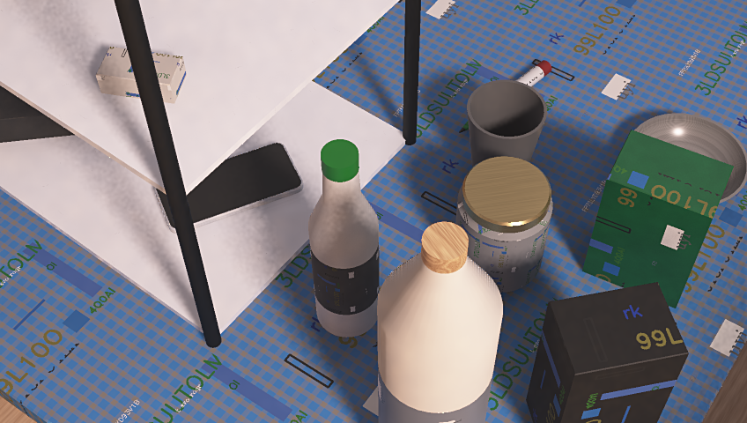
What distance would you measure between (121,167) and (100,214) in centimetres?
6.2

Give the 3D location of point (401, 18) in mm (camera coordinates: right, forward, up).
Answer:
(33, 1256, 228)

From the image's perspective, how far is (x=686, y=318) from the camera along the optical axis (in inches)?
39.57

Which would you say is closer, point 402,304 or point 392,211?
point 402,304

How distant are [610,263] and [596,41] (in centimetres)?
33.3

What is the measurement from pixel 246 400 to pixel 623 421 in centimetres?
33.1

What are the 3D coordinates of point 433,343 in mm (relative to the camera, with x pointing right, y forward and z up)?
(40, 712, -88)

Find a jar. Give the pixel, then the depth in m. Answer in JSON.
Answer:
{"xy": [506, 218], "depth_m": 0.940}

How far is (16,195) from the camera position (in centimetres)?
109.3

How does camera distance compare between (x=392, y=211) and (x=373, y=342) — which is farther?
(x=392, y=211)

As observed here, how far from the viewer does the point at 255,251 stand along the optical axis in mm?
1047

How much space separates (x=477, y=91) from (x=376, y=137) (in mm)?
135

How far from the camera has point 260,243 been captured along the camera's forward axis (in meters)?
1.053

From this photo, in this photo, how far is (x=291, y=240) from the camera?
1.055 m

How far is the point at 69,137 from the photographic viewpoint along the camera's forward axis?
1.140m

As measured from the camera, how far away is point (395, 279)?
72.9 cm

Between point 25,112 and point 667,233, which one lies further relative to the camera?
point 25,112

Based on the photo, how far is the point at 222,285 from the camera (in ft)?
3.360
